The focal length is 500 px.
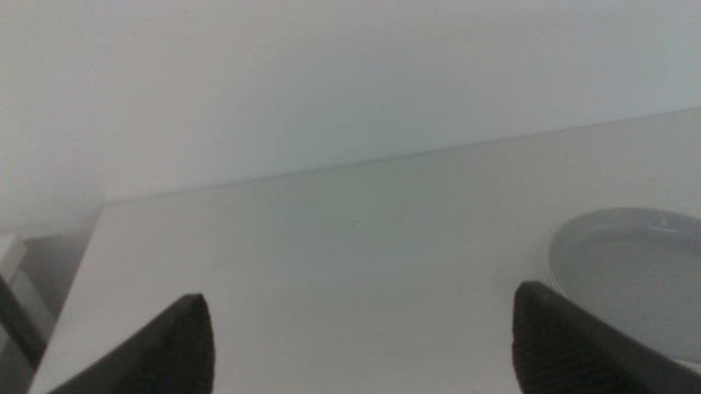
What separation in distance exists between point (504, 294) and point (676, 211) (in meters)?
0.239

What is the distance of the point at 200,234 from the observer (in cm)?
54.6

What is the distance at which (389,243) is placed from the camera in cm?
50.8

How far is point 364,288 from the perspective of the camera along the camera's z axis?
45.7cm

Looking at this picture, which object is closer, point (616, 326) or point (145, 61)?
point (616, 326)

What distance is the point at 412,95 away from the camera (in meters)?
0.600

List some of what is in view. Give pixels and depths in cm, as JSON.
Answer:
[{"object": "grey bowl", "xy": [641, 275], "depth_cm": 45.0}]

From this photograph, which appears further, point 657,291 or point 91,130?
point 91,130

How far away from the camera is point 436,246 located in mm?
498

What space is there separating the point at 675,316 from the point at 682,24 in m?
0.409

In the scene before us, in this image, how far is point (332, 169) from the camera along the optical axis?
2.088ft

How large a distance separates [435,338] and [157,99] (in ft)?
1.270

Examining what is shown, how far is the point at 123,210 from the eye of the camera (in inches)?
23.70

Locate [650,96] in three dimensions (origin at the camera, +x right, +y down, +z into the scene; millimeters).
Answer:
(404, -135, 672)

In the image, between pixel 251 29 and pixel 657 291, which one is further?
pixel 251 29

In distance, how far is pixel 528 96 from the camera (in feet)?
2.078

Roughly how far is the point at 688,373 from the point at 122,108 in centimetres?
57.3

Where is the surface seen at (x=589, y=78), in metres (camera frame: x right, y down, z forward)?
(0.305, -0.151, 0.636)
